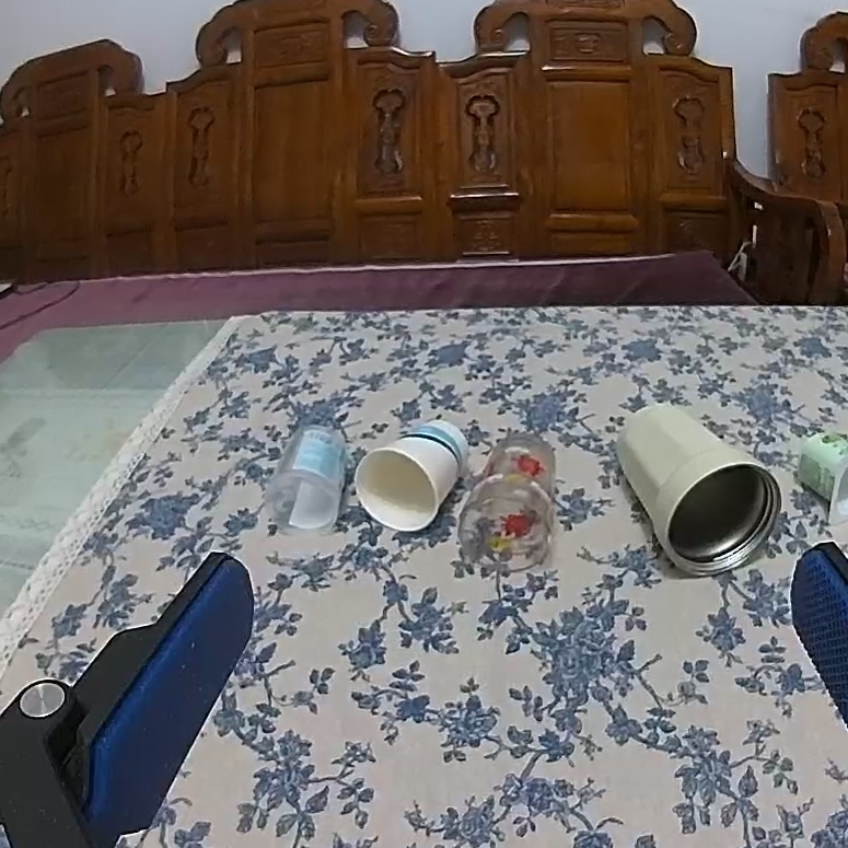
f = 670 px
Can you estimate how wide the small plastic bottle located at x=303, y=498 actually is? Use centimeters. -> Approximately 5.4 cm
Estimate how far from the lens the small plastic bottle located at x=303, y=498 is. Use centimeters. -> Approximately 48.5 cm
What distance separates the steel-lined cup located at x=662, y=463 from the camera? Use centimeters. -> Approximately 47.0 cm
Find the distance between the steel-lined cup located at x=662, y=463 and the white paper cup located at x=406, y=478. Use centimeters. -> Approximately 19.0 cm
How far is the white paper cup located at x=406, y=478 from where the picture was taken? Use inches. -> Approximately 19.6 in
